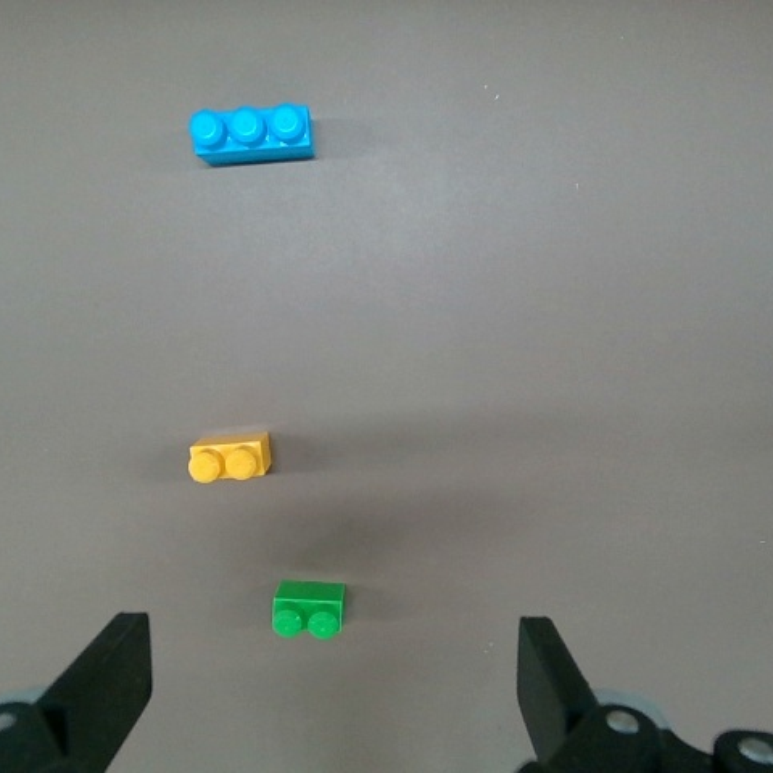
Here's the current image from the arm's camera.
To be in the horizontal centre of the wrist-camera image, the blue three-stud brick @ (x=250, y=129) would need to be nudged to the right.
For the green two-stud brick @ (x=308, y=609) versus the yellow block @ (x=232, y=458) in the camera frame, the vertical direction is down.
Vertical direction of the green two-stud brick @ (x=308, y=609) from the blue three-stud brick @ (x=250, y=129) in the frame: down
